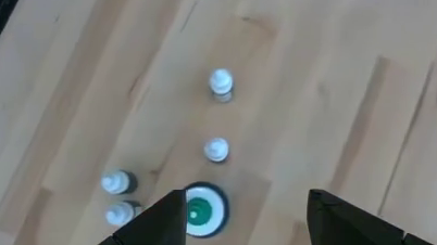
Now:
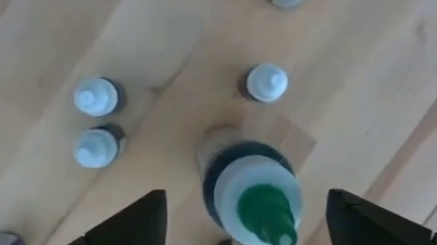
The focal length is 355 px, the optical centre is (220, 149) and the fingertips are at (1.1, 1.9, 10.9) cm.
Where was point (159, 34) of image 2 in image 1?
[150, 137]
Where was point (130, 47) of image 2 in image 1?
[134, 148]
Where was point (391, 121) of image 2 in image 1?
[322, 155]
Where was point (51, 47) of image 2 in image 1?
[88, 159]
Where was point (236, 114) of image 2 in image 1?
[210, 175]
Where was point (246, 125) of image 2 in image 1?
[218, 181]
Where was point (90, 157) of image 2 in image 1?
[115, 216]
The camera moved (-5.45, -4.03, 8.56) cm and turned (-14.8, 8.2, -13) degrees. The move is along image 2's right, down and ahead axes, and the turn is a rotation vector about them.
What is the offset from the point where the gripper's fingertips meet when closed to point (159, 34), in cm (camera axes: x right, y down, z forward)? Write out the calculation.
Same point in image 1: (150, 137)
Lens distortion: small
With the camera's turn undone = (150, 137) rotated by (14.8, -8.2, 13) degrees = (106, 17)
Shift in x = 106 − 159 = -53 px
Pixels from centre = 106 − 220 = -114 px
Depth = (focal length × move right − pixels from centre × move ahead) / shift = (355 × (-5.45) − (-114) × 8.56) / (-53) = (-1934.75 − (-975.84)) / (-53) = -958.91 / (-53) = 18.1 cm
Right of the camera = (x − centre x) × depth / focal length = (159 − 220) × 18.1 / 355 = -3.1 cm
Down from the camera = (y − centre y) × depth / focal length = (34 − 149) × 18.1 / 355 = -5.9 cm
Offset = (right, down, depth) − fingertips = (-3.1, -5.9, 18.1) − (1.1, 1.9, 10.9) = (-4.2, -7.8, 7.2) cm
Between the fingers? no
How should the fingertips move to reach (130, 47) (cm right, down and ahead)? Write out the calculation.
Same point in image 1: (134, 148)
Lens distortion: small
With the camera's turn undone = (134, 148) rotated by (14.8, -8.2, 13) degrees = (87, 25)
Shift in x = 87 − 130 = -43 px
Pixels from centre = 87 − 220 = -133 px
Depth = (focal length × move right − pixels from centre × move ahead) / shift = (355 × (-5.45) − (-133) × 8.56) / (-43) = (-1934.75 − (-1138.48)) / (-43) = -796.27 / (-43) = 18.5 cm
Right of the camera = (x − centre x) × depth / focal length = (130 − 220) × 18.5 / 355 = -4.7 cm
Down from the camera = (y − centre y) × depth / focal length = (47 − 149) × 18.5 / 355 = -5.3 cm
Offset = (right, down, depth) − fingertips = (-4.7, -5.3, 18.5) − (1.1, 1.9, 10.9) = (-5.8, -7.2, 7.6) cm
Between the fingers? no
